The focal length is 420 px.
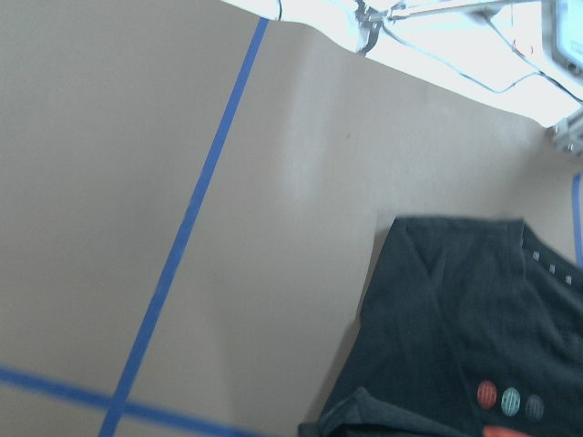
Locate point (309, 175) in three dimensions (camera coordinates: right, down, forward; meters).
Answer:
(0.017, -0.044, 0.405)

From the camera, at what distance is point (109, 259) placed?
329 millimetres

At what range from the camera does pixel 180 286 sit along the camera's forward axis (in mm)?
335

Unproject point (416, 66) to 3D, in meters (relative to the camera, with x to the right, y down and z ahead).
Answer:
(0.195, -0.241, 0.663)

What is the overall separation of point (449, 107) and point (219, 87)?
0.867ft

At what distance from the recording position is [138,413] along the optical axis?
29.4cm

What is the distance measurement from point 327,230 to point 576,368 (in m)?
0.266

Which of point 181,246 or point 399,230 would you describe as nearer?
point 181,246

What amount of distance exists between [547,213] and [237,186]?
1.124 ft

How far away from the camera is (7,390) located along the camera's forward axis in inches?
11.03

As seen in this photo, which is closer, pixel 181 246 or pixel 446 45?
pixel 181 246

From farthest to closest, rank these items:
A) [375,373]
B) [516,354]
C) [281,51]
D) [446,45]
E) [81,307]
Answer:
[446,45] > [281,51] > [516,354] > [375,373] > [81,307]

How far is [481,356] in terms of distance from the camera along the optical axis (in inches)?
14.77

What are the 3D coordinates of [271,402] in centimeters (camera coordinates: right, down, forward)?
(-1.5, 13.7, 31.8)

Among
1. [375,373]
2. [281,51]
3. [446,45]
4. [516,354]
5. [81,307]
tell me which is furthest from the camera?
[446,45]

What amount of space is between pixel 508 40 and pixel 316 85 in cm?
49.4

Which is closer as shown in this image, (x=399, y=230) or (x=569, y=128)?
(x=399, y=230)

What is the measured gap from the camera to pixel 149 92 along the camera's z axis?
0.397 m

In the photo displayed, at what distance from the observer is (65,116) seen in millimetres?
365

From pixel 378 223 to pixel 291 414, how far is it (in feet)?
0.614

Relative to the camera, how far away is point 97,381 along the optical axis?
0.969ft

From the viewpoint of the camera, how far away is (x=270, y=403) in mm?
317

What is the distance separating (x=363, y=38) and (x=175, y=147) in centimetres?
40.7
